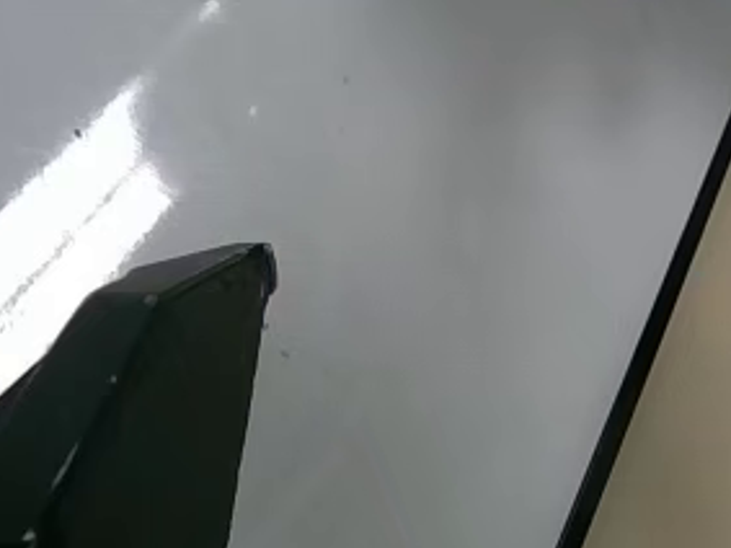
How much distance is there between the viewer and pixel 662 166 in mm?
228

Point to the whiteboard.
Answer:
(94, 84)

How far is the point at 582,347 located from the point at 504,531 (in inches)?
1.61

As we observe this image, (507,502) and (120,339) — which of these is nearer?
(120,339)

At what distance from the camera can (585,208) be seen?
21.8 cm

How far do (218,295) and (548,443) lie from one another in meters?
0.123

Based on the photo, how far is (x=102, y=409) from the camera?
7.0 cm

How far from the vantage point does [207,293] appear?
3.50 inches

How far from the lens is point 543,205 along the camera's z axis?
21.6 centimetres

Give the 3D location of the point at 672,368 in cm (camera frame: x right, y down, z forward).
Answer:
(6.3, 2.0, 20.5)

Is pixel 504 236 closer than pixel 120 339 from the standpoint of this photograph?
No

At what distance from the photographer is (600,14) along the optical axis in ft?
0.763

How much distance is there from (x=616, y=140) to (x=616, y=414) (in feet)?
0.207

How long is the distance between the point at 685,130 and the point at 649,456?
8.2 cm

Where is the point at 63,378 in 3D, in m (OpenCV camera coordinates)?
(-0.020, 0.007, 0.073)

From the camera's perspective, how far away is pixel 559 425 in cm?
20.1

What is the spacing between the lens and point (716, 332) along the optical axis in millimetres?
206
